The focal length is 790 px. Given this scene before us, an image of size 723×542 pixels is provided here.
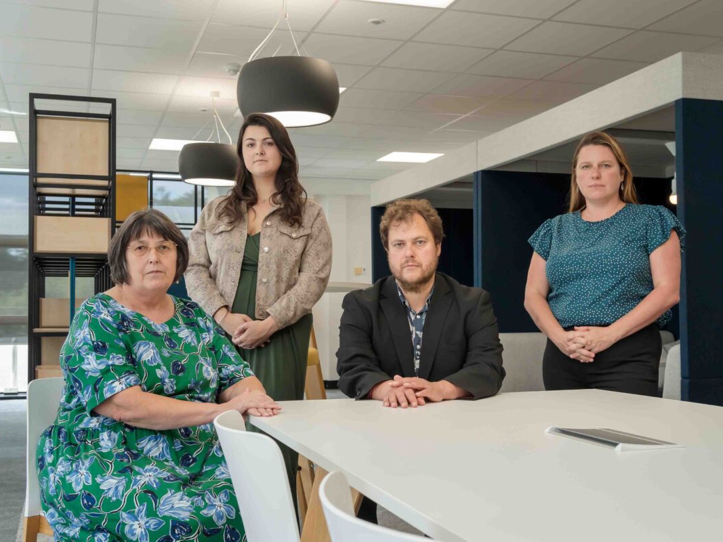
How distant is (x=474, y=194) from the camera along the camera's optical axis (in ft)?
18.4

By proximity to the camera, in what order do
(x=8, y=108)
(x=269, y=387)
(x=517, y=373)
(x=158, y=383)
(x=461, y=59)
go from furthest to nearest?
(x=8, y=108) → (x=461, y=59) → (x=517, y=373) → (x=269, y=387) → (x=158, y=383)

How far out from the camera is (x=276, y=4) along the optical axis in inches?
213

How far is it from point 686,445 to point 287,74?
2.98 metres

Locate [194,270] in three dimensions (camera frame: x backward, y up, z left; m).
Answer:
(-2.61, 0.00, 0.55)

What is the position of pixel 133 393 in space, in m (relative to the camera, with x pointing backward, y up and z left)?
(-1.88, -0.29, 0.54)

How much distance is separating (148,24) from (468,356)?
4595 millimetres

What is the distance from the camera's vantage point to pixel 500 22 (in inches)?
226

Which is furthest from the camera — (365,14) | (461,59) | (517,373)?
(461,59)

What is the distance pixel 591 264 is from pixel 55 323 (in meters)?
2.97

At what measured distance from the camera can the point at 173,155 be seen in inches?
435

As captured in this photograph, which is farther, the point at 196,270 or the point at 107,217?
the point at 107,217

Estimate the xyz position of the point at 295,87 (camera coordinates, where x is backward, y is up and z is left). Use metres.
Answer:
(-3.93, 0.91, 0.33)

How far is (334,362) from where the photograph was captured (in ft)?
26.9

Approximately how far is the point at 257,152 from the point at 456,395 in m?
1.05

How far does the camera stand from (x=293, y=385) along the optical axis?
254cm

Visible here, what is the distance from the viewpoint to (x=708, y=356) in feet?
11.0

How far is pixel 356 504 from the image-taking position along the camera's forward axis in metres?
2.34

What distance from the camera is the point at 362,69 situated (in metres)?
6.91

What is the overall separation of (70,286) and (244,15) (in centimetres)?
253

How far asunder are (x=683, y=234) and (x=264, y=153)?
4.46ft

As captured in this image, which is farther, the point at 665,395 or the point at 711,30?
the point at 711,30

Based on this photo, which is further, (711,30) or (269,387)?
(711,30)
